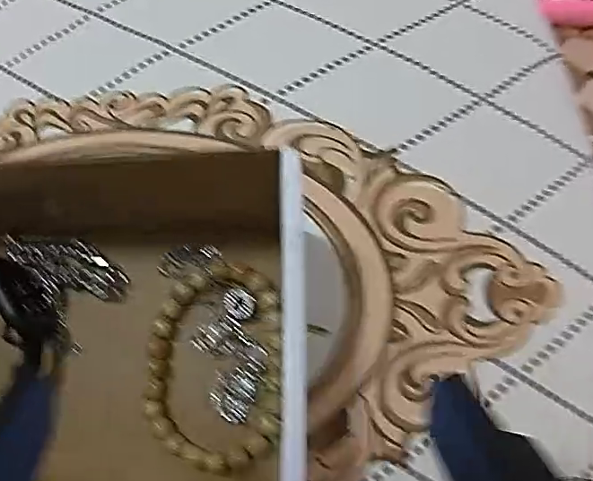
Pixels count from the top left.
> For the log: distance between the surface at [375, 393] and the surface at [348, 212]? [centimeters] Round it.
8 centimeters or so.
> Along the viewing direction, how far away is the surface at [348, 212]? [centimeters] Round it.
That's 25 centimeters.
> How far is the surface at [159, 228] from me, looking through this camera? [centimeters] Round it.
23 centimeters from the camera.
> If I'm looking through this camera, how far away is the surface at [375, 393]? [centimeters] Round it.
It's 22 centimeters away.
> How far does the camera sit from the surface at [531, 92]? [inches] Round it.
11 inches from the camera.
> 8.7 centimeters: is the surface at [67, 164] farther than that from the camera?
Yes
